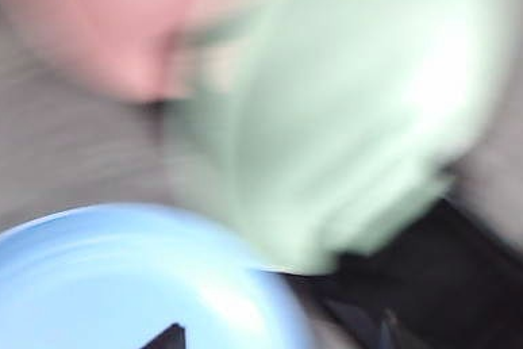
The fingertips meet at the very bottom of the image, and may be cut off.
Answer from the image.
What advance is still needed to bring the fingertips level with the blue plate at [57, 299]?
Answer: Roughly 7.0 inches.
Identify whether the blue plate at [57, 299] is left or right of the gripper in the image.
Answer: Left.
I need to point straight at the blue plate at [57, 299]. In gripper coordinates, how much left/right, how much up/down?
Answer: Left by 4.7 inches, then down by 3.7 inches.
